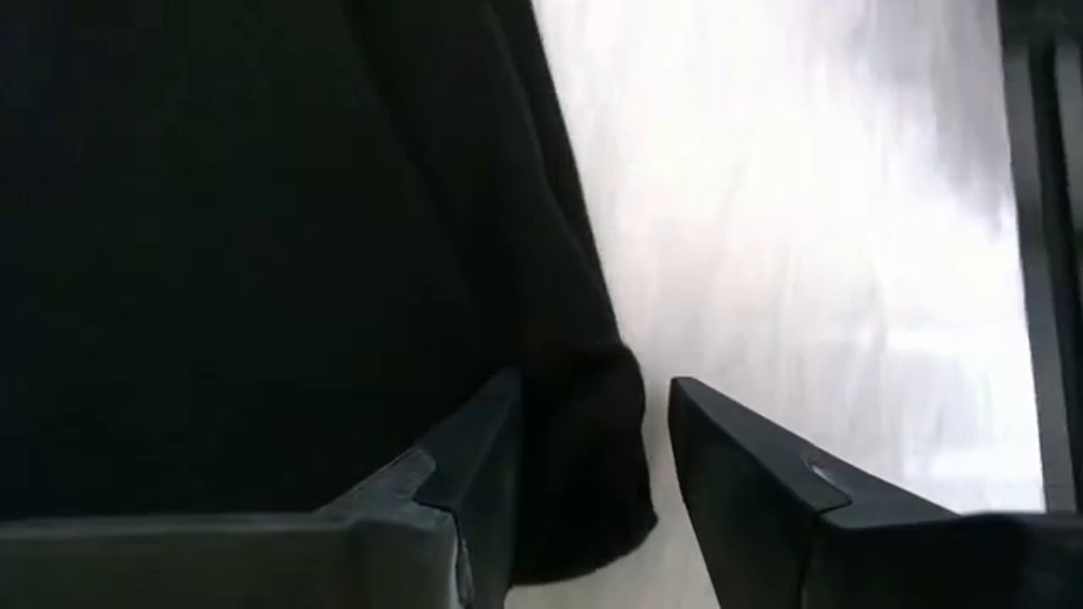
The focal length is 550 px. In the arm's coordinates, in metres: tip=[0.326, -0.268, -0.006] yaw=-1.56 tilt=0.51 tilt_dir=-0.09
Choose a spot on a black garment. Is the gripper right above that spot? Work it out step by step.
Black garment: at (298, 244)
Going straight down, the gripper lands at: (596, 405)
Error right in the image ≈ -0.061 m
Error up in the image ≈ 0.033 m
Image right, in the arm's axes = (cos(yaw), sin(yaw)) = (cos(-1.56), sin(-1.56)) = (0.011, -1.000)
Image up, in the arm's axes = (-sin(yaw), cos(yaw)) = (1.000, 0.011)
Move = error right × image right + error up × image up = -0.061 × (0.011, -1.000) + 0.033 × (1.000, 0.011) = (0.032, 0.061) m
Target = tip + move = (0.326, -0.268) + (0.032, 0.061) = (0.358, -0.207) m
Length of the move = √(0.032² + 0.061²) = 0.069 m
Lined up (within 0.02 m)? 0.069 ≥ 0.02, so no
